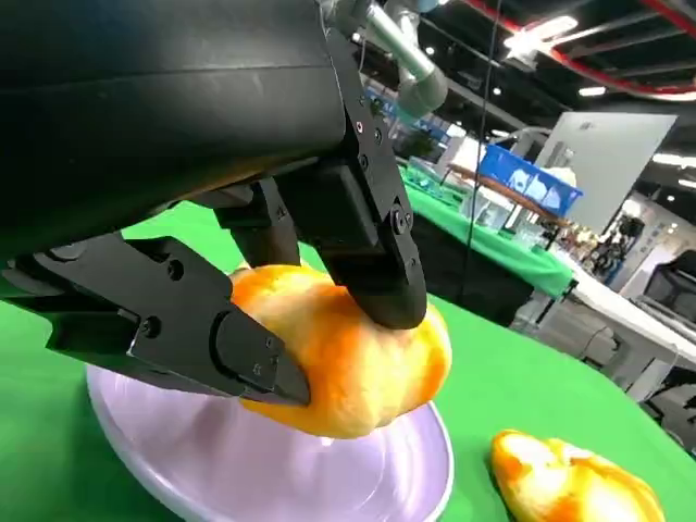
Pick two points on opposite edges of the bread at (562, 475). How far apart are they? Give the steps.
Actual size ≈ 8.2 cm
Endpoints: (495, 475), (633, 475)
Size in pixels = 633 − 495 = 138 px
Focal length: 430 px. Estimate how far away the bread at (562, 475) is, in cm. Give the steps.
Distance = focal length × actual size ÷ size in pixels = 430 × 8.2 ÷ 138 = 25.6 cm
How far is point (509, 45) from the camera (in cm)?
539.1
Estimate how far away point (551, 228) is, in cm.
101.9
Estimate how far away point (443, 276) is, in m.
0.94
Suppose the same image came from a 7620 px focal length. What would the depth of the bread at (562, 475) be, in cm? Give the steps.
Distance = focal length × actual size ÷ size in pixels = 7620 × 8.2 ÷ 138 = 452.8 cm
